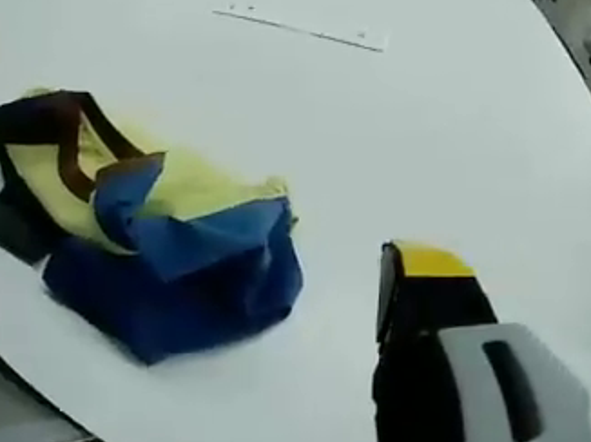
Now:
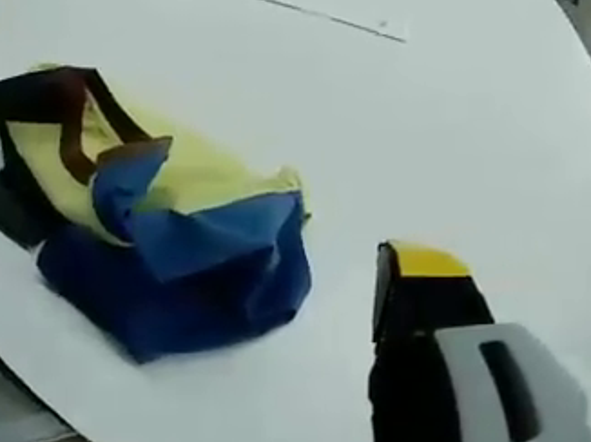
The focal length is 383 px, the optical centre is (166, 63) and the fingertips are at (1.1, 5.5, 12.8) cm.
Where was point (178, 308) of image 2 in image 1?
[180, 308]
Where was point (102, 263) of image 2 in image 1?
[106, 271]
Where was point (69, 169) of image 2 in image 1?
[69, 186]
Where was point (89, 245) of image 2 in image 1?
[92, 255]
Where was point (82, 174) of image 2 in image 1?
[82, 191]
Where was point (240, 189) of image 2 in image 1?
[231, 197]
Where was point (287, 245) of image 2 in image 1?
[278, 246]
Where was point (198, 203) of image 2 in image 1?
[194, 211]
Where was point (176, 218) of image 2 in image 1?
[175, 224]
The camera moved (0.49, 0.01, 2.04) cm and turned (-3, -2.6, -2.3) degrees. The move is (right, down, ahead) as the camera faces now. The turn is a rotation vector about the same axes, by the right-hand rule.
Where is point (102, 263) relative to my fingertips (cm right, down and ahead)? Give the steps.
Match in image 1: (106, 271)
Lens distortion: too large to triangulate
Depth by eye ≈ 20.8 cm
Right of the camera ≈ -3.9 cm
Down from the camera ≈ 12.2 cm
From the fingertips = (right, down, depth) - fingertips = (-3.9, 12.2, 20.8) - (1.1, 5.5, 12.8) = (-5.0, 6.7, 8.0) cm
Between the fingers? no
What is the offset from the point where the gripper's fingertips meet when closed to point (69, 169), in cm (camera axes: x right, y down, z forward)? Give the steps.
Match in image 1: (69, 186)
Lens distortion: too large to triangulate
Depth by eye ≈ 26.8 cm
Right of the camera ≈ -7.1 cm
Down from the camera ≈ 7.8 cm
From the fingertips = (right, down, depth) - fingertips = (-7.1, 7.8, 26.8) - (1.1, 5.5, 12.8) = (-8.2, 2.3, 14.0) cm
Between the fingers? no
